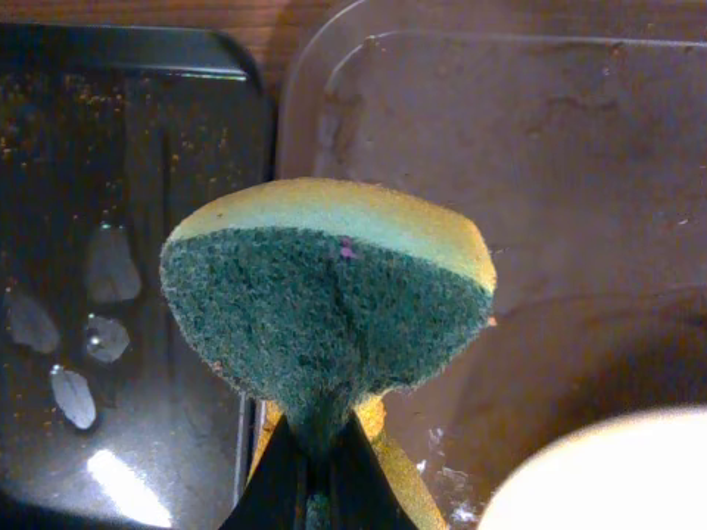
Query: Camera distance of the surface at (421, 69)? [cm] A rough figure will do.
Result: Around 19 cm
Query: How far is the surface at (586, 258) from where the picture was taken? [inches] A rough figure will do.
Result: Around 8 in
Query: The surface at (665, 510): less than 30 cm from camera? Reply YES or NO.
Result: YES
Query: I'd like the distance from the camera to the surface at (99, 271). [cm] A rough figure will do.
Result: Around 22 cm
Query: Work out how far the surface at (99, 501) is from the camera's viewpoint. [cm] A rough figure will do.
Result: Around 24 cm
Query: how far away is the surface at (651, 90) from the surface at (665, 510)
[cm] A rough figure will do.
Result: Around 17 cm
